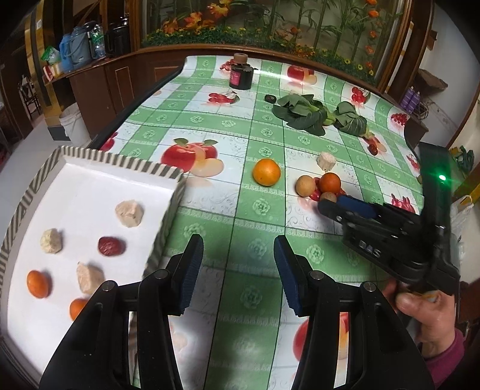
The distance from the orange at <265, 172> to the dark bottle at <242, 72> is 305 millimetres.
Side to side, the width of the orange at <265, 172> is about 34 millimetres.
The dark bottle at <242, 72> and the orange at <265, 172> differ in depth, and the closer of them is the orange.
